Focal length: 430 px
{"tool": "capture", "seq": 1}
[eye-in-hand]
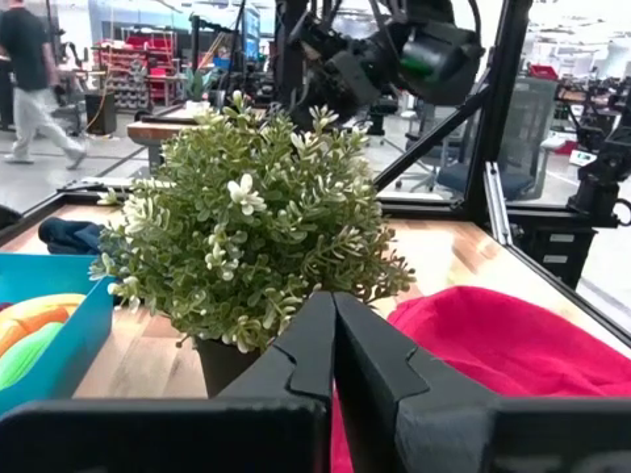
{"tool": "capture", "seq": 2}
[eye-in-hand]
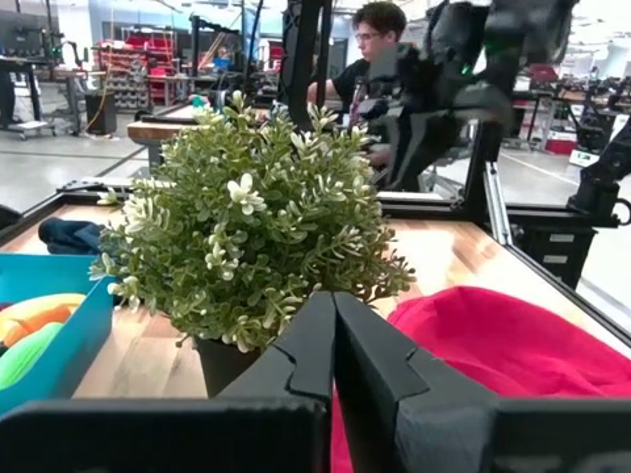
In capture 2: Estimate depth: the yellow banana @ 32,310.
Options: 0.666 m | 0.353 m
0.353 m
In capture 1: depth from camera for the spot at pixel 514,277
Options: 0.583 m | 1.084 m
0.583 m
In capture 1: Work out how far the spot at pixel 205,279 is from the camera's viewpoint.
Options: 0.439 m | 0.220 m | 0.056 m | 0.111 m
0.220 m
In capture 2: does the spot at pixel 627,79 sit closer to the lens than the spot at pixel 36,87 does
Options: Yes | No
Yes
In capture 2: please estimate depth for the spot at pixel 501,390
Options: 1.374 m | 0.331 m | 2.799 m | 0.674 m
0.331 m
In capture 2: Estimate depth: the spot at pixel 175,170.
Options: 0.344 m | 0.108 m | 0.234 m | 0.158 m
0.234 m
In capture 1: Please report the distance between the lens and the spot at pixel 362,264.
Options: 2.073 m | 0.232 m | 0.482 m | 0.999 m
0.232 m
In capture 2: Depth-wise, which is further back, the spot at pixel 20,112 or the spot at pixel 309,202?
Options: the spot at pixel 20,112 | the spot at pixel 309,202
the spot at pixel 20,112
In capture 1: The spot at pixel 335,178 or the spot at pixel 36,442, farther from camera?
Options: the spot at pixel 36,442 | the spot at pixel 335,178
the spot at pixel 335,178
